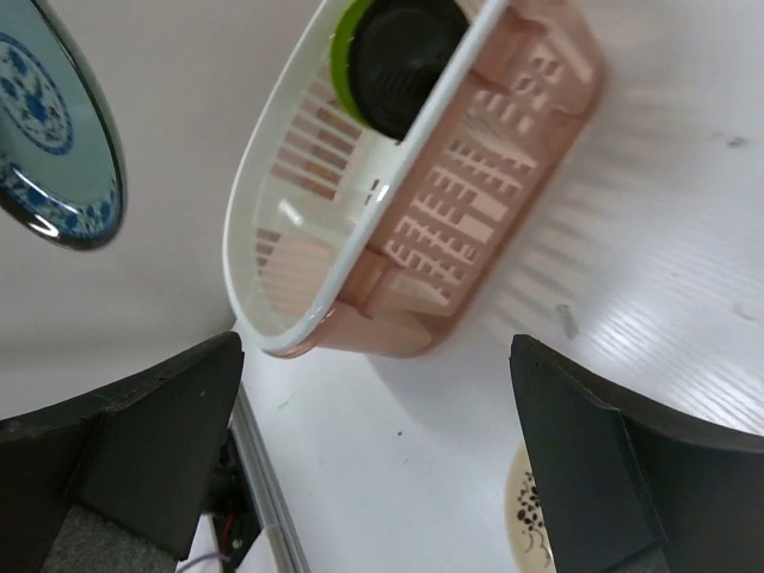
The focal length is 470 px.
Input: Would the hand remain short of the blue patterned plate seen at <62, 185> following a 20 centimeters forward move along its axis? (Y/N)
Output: N
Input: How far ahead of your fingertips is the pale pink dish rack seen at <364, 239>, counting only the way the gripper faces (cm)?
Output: 15.1 centimeters.
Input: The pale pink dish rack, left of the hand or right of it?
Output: left
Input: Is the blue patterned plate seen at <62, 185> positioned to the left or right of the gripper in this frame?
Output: Confirmed: left.
